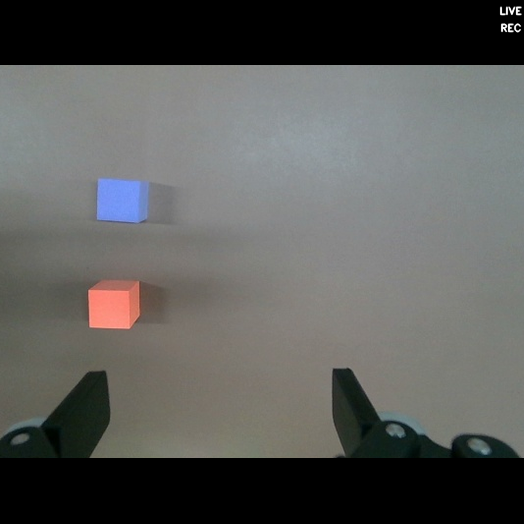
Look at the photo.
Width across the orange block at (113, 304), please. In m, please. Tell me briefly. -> 0.079 m or so.
